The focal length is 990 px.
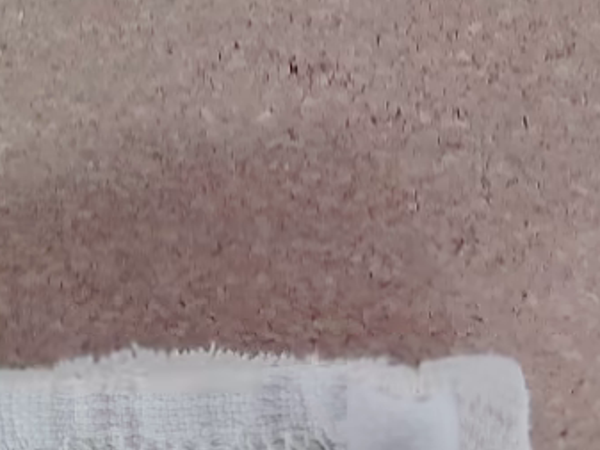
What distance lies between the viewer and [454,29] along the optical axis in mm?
148

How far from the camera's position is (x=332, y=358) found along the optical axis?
0.14 m

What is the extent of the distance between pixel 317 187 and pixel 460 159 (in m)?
0.02

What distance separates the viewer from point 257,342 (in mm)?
145

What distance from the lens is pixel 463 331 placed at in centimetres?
14.4

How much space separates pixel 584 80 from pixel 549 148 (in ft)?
0.04

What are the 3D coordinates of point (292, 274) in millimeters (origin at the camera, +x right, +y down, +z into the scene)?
(-1, 7, 146)

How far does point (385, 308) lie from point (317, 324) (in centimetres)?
1.0

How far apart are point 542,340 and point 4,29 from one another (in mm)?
99

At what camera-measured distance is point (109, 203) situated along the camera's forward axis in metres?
0.15

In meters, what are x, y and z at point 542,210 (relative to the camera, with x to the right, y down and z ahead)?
(0.036, -0.002, 0.145)

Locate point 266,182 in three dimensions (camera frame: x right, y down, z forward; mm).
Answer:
(-5, -6, 147)

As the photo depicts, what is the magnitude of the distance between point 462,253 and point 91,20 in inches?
2.72

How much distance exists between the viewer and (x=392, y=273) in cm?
14.5

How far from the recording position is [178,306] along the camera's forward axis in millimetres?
146

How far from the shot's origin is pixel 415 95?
0.484ft

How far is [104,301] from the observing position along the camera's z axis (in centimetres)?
14.6
